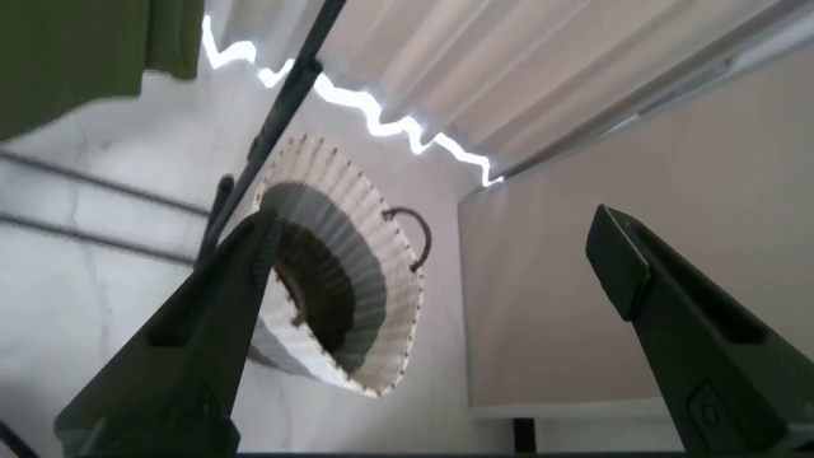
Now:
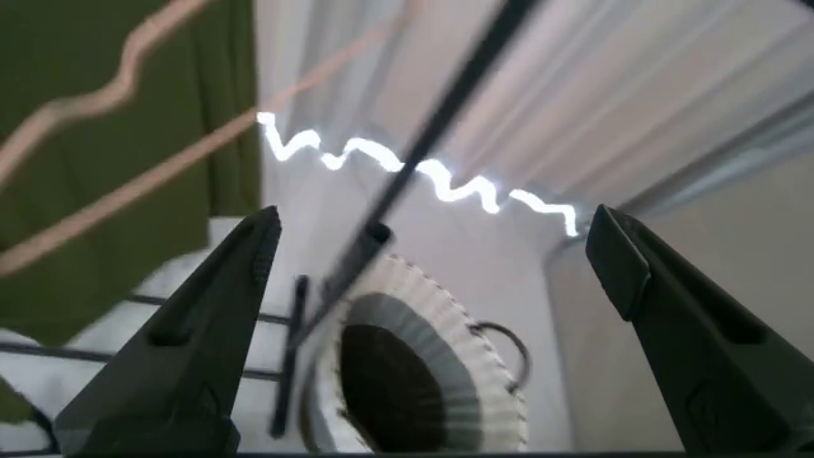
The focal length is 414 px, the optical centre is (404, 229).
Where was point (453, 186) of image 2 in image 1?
[383, 121]
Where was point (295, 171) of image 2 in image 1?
[229, 81]
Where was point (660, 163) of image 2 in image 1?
[564, 122]
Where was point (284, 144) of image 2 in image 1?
[219, 51]
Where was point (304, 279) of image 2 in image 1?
[230, 178]
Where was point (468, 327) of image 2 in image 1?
[382, 214]
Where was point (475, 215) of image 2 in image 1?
[401, 154]
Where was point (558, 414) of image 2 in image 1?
[457, 332]
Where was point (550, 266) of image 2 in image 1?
[463, 208]
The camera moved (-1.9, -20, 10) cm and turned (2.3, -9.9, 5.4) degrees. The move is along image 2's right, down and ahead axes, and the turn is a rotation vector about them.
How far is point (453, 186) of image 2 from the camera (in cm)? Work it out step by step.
Same point in image 1: (383, 121)
Lens distortion: small
Without the rotation = (383, 121) rotated by (-2.3, 9.9, -5.4) degrees = (445, 137)
Parallax in y = 137 - 186 = -49 px
Pixels from centre = 137 - 229 = -92 px
Depth = (focal length * move down - pixels from centre * move ahead) / parallax = (414 * (-20) - (-92) * 10) / (-49) = (-8280 - (-920)) / (-49) = -7360 / (-49) = 150.2 cm
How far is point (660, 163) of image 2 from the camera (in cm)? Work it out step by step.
Same point in image 1: (564, 122)
Lens distortion: small
Without the rotation = (564, 122) rotated by (-2.3, 9.9, -5.4) degrees = (639, 112)
Parallax in y = 112 - 163 = -51 px
Pixels from centre = 112 - 229 = -117 px
Depth = (focal length * move down - pixels from centre * move ahead) / parallax = (414 * (-20) - (-117) * 10) / (-51) = (-8280 - (-1170)) / (-51) = -7110 / (-51) = 139.4 cm
